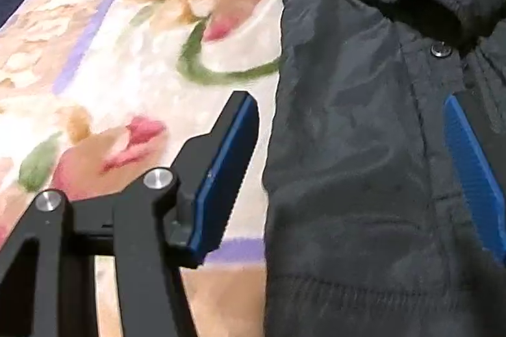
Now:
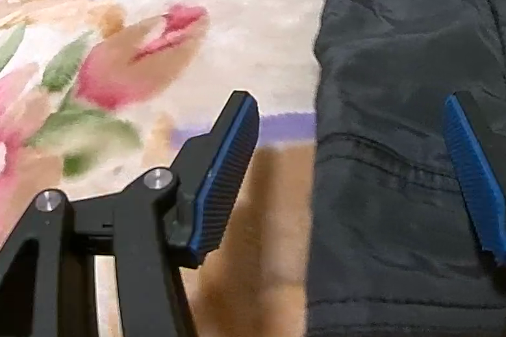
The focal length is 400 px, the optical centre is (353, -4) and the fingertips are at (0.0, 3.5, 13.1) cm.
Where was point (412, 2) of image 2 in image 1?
[350, 133]
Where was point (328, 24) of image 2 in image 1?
[273, 158]
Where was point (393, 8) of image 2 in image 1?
[332, 140]
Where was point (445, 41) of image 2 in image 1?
[378, 176]
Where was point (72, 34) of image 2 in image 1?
[42, 132]
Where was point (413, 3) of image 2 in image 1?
[350, 134]
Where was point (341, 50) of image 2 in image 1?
[285, 185]
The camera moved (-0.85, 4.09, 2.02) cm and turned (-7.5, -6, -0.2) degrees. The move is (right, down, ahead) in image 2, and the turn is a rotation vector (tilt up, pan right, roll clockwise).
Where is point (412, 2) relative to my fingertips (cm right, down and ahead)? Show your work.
In image 1: (350, 133)
Lens distortion: too large to triangulate
Depth by eye ≈ 17.2 cm
Right of the camera = (x - centre x) * depth / focal length = (412 - 353) * 17.2 / 400 = 2.5 cm
Down from the camera = (y - centre y) * depth / focal length = (2 - (-4)) * 17.2 / 400 = 0.3 cm
From the fingertips = (right, down, depth) - fingertips = (2.5, 0.3, 17.2) - (0.0, 3.5, 13.1) = (2.5, -3.2, 4.1) cm
Would closing now pinch that exact spot? no
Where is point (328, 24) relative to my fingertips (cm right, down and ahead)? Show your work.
In image 1: (273, 158)
Lens distortion: too large to triangulate
Depth by eye ≈ 16.0 cm
Right of the camera = (x - centre x) * depth / focal length = (328 - 353) * 16.0 / 400 = -1.0 cm
Down from the camera = (y - centre y) * depth / focal length = (24 - (-4)) * 16.0 / 400 = 1.1 cm
From the fingertips = (right, down, depth) - fingertips = (-1.0, 1.1, 16.0) - (0.0, 3.5, 13.1) = (-1.0, -2.4, 2.9) cm
Would closing now pinch that exact spot? no
